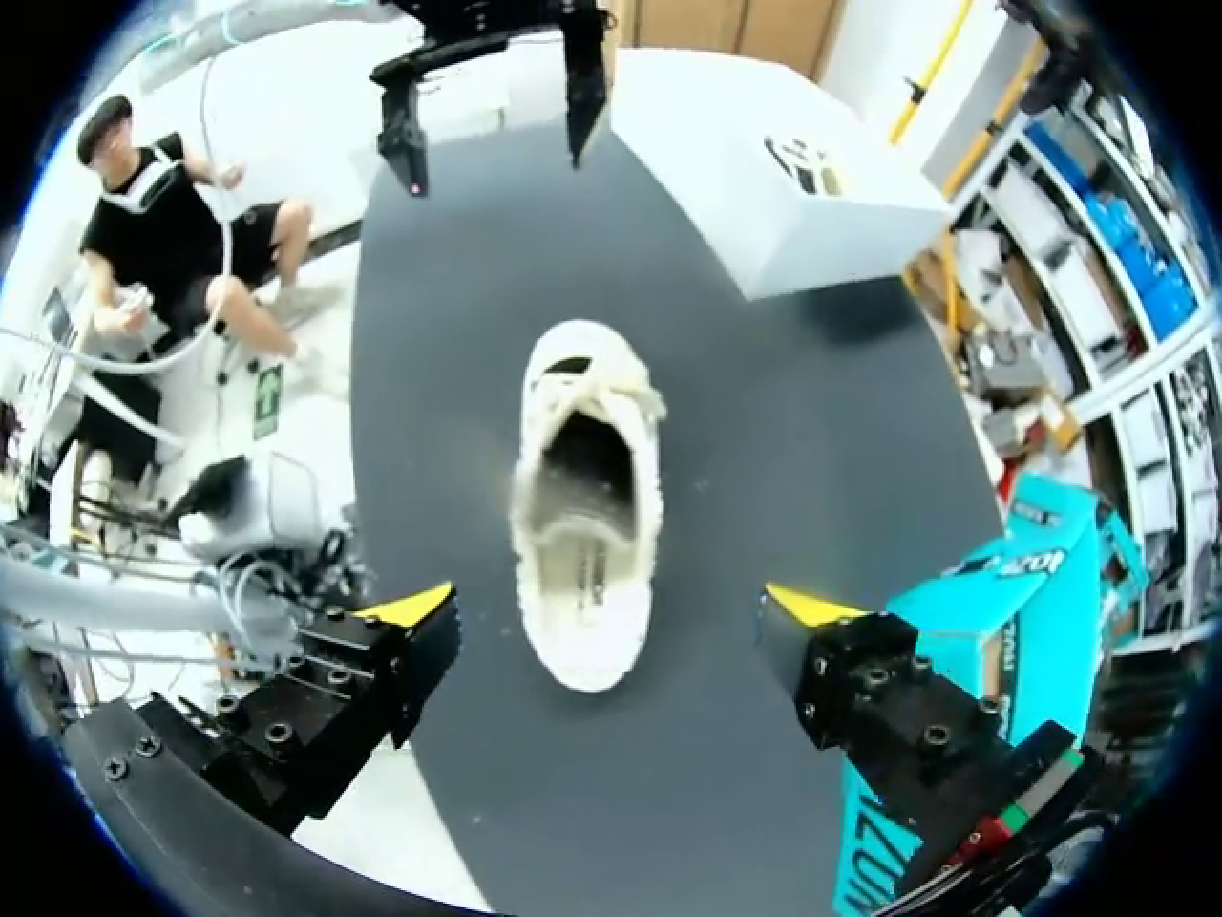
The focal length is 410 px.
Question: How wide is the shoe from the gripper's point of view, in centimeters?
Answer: I'd estimate 8.3 centimetres.

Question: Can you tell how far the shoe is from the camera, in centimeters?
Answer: The shoe sits about 23.3 centimetres away.

